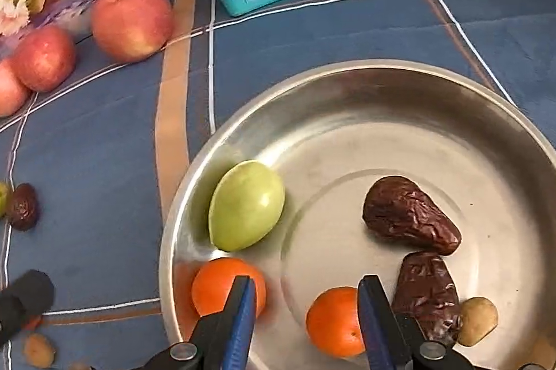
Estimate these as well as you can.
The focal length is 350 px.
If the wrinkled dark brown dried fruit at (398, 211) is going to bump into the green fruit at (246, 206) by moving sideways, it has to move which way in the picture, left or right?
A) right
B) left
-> B) left
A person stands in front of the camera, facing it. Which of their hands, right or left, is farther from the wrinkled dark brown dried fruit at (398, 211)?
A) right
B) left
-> A) right
